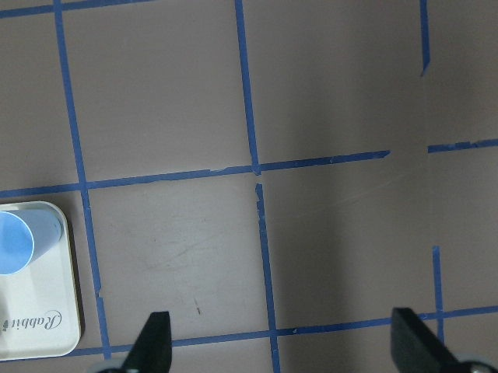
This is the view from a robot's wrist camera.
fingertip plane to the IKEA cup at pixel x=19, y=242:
12 in
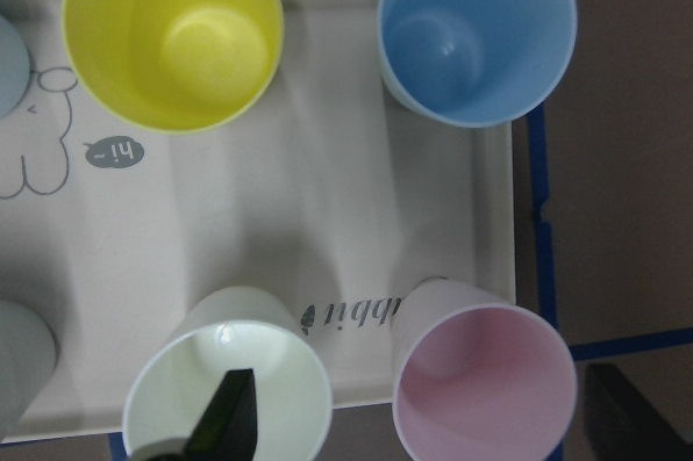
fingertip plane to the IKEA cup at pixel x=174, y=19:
4 in
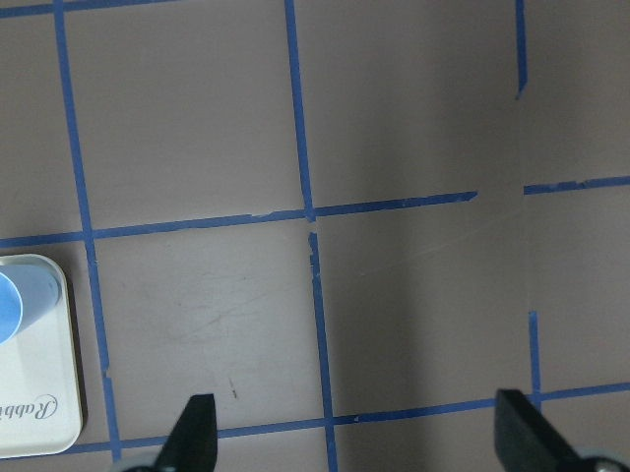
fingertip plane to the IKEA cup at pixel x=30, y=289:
11 in
